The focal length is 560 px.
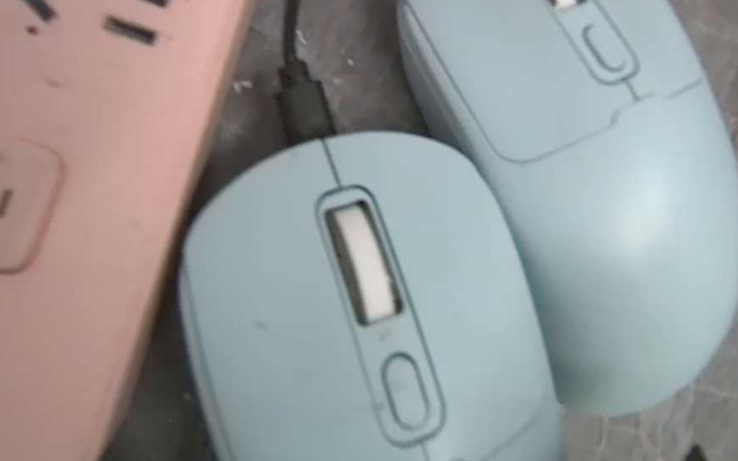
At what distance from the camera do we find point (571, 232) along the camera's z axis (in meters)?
0.10

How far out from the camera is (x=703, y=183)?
10.5 cm

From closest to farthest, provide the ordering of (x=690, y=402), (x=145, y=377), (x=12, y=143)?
(x=12, y=143)
(x=145, y=377)
(x=690, y=402)

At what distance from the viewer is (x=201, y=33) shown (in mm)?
96

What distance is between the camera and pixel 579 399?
117 millimetres

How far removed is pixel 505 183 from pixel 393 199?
0.02 meters

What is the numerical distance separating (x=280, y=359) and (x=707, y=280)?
82 millimetres

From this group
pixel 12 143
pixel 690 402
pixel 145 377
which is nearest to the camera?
pixel 12 143

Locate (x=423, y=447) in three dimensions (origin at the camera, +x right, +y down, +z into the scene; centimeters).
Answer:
(0.9, 3.0, 8.9)

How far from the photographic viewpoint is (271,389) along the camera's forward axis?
0.281ft

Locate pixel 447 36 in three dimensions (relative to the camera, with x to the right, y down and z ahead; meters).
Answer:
(0.016, -0.036, 0.108)

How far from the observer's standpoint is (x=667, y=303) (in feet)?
0.34

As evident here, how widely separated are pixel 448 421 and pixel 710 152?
0.07 meters

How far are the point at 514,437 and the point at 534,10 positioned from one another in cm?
7.4

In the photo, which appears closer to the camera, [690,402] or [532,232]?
[532,232]

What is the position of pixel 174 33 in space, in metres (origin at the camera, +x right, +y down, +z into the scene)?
(-0.032, -0.031, 0.094)

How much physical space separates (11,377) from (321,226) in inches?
1.92

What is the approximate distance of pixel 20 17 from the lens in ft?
0.30

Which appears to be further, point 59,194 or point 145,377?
point 145,377

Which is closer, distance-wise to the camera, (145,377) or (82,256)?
(82,256)

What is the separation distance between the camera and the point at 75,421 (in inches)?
3.58

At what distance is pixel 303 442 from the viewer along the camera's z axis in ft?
0.28

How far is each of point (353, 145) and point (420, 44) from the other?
27mm
